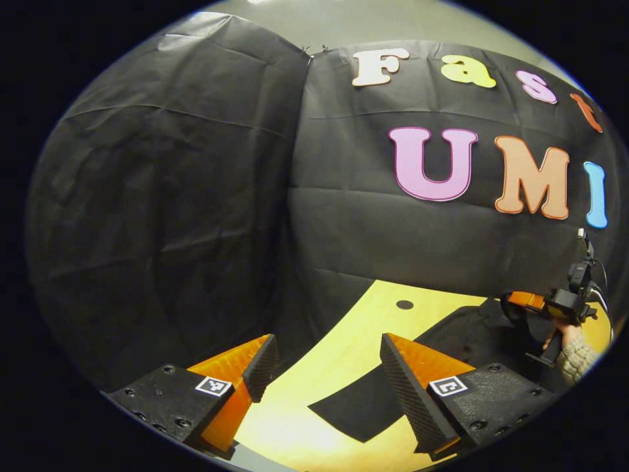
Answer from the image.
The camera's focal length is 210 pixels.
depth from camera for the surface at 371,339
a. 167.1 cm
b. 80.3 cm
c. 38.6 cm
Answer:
c
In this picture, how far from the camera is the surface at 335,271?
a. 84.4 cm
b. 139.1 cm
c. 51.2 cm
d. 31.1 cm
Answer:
a
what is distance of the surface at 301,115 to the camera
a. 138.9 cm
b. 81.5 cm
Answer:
b
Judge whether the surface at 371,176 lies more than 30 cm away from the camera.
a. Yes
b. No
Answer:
a
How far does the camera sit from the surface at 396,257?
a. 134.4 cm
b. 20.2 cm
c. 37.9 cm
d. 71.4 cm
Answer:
d
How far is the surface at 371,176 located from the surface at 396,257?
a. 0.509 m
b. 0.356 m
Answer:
b
